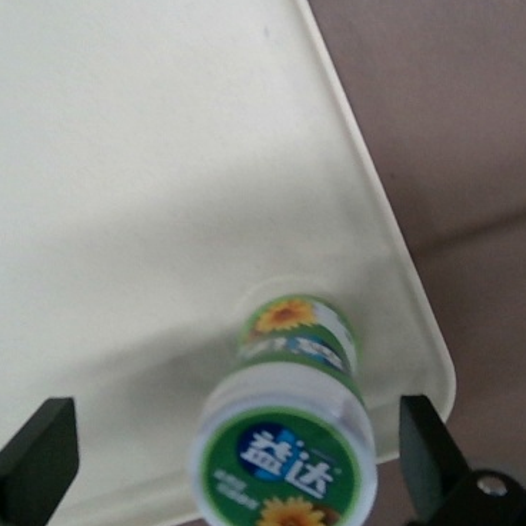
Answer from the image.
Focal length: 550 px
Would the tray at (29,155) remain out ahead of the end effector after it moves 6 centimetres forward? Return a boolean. True
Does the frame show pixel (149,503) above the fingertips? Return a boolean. False
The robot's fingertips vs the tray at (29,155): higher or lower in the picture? Lower
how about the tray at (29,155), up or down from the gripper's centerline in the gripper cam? up
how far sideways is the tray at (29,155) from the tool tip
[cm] left 9.5
